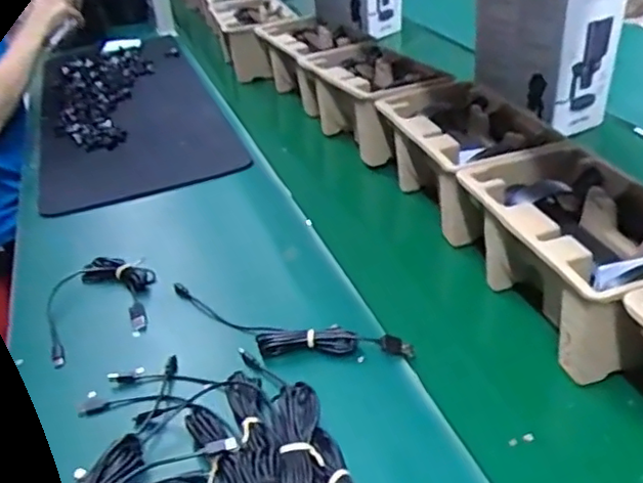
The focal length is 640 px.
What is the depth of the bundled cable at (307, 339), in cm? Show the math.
Opposite edges: (178, 296), (413, 352)
Actual size ≈ 22.8 cm
Apparent size = sqrt((413 - 178)^2 + (352 - 296)^2) = 242 px
Depth = focal length * actual size / apparent size = 640 * 22.8 / 242 = 60.3 cm
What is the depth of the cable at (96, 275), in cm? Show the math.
Opposite edges: (54, 365), (154, 272)
Actual size ≈ 14.3 cm
Apparent size = sqrt((154 - 54)^2 + (365 - 272)^2) = 137 px
Depth = focal length * actual size / apparent size = 640 * 14.3 / 137 = 66.8 cm
